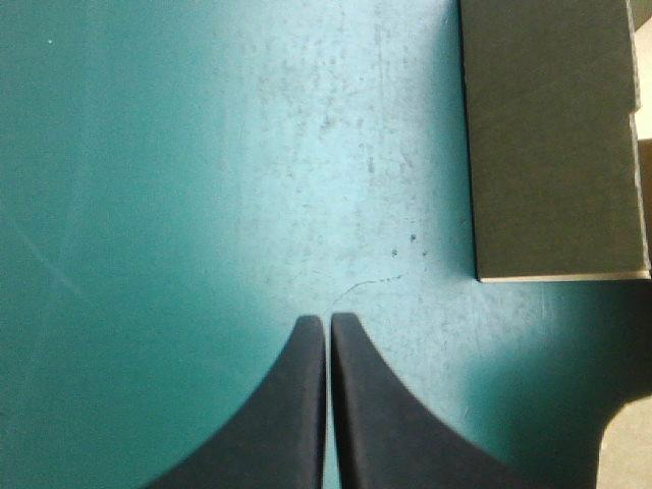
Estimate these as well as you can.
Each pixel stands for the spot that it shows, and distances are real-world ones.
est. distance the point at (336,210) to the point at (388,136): 5.2 centimetres.
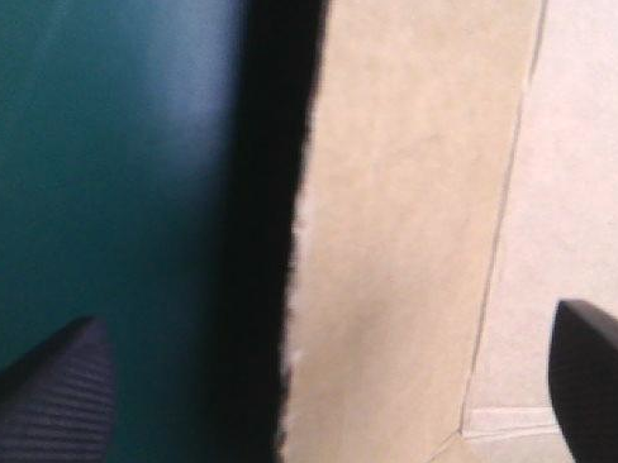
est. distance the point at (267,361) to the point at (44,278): 6.5 centimetres.
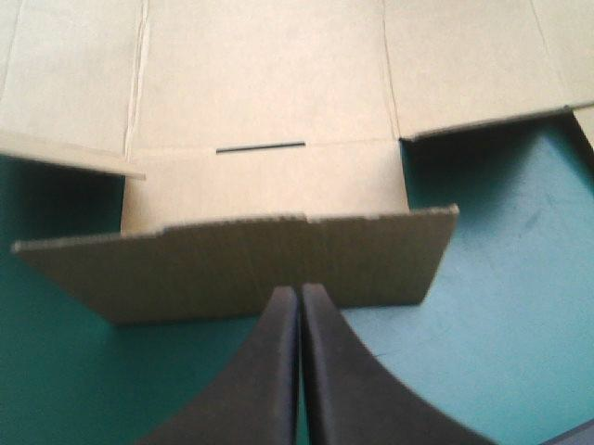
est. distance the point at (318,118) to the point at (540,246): 15.2 centimetres.
